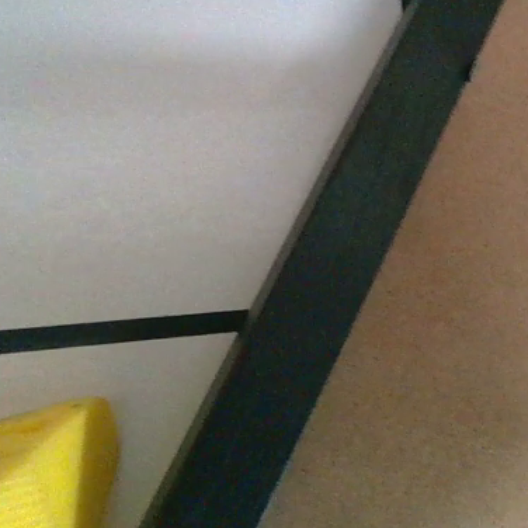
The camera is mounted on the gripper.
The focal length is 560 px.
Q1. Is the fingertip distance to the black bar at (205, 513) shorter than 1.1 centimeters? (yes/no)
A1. no

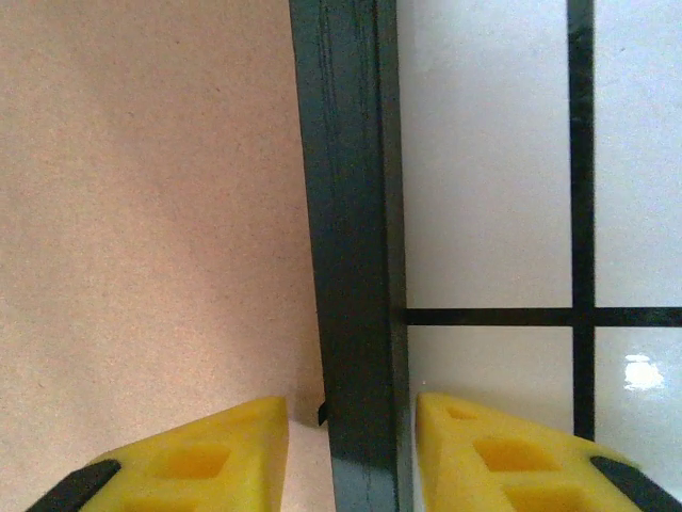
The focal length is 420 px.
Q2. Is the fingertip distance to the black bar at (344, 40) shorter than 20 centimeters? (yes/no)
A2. yes

